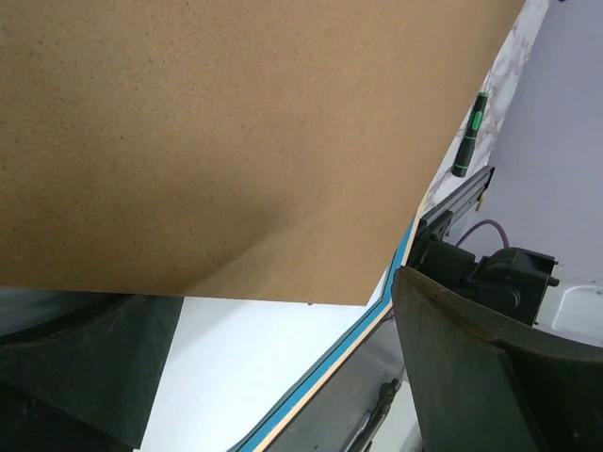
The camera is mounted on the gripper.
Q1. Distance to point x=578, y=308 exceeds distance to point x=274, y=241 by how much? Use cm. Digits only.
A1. 20.4

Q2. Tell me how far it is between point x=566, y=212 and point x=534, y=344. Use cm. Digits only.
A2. 68.4

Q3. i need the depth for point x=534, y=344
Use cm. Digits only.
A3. 7.2

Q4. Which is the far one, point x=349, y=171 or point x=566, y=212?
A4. point x=566, y=212

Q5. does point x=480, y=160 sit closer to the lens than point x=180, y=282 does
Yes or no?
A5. No.

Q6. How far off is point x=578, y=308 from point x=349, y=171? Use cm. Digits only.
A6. 33.2

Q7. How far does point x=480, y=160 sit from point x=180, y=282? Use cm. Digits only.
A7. 57.1

